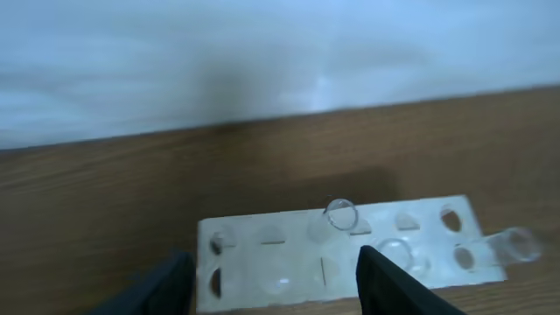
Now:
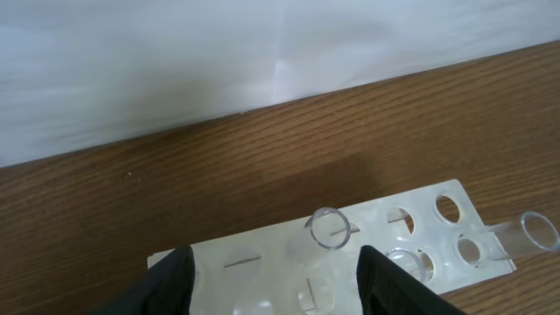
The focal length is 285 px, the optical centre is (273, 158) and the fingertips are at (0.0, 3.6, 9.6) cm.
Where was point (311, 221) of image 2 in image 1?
[328, 208]
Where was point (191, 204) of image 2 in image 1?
[230, 190]
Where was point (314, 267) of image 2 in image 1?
[328, 248]
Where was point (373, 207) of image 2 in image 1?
[384, 210]
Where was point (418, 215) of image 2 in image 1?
[423, 222]
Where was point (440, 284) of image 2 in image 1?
[434, 281]
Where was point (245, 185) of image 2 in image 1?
[277, 180]
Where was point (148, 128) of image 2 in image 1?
[203, 121]
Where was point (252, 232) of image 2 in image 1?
[280, 214]
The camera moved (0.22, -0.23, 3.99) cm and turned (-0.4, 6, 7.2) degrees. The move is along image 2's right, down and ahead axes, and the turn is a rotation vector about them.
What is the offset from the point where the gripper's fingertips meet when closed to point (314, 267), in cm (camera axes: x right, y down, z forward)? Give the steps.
Match in image 1: (328, 248)
Lens distortion: small
Corrected for the turn = (328, 248) rotated by (0.4, -6, -7.2) degrees = (308, 239)
Shift in y = 239 - 267 = -28 px
Pixels from centre = 239 - 158 = 81 px
Depth = (focal length * move down - pixels from centre * move ahead) / shift = (285 * (-0.23) - 81 * 3.99) / (-28) = (-65.55 - 323.19) / (-28) = -388.74 / (-28) = 13.9 cm
Right of the camera = (x - centre x) * depth / focal length = (314 - 273) * 13.9 / 285 = 2.0 cm
Down from the camera = (y - centre y) * depth / focal length = (267 - 158) * 13.9 / 285 = 5.3 cm
From the fingertips = (right, down, depth) - fingertips = (2.0, 5.3, 13.9) - (0.0, 3.6, 9.6) = (2.0, 1.7, 4.3) cm
Between the fingers? no
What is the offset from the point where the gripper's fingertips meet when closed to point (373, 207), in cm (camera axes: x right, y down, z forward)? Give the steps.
Match in image 1: (384, 210)
Lens distortion: small
Corrected for the turn = (384, 210) rotated by (0.4, -6, -7.2) degrees = (356, 194)
Shift in x = 356 - 373 = -17 px
Pixels from centre = 356 - 273 = 83 px
Depth = (focal length * move right - pixels from centre * move ahead) / shift = (285 * 0.22 - 83 * 3.99) / (-17) = (62.7 - 331.17) / (-17) = -268.47 / (-17) = 15.8 cm
Right of the camera = (x - centre x) * depth / focal length = (373 - 273) * 15.8 / 285 = 5.5 cm
Down from the camera = (y - centre y) * depth / focal length = (207 - 158) * 15.8 / 285 = 2.7 cm
From the fingertips = (right, down, depth) - fingertips = (5.5, 2.7, 15.8) - (0.0, 3.6, 9.6) = (5.5, -0.9, 6.2) cm
Between the fingers? no
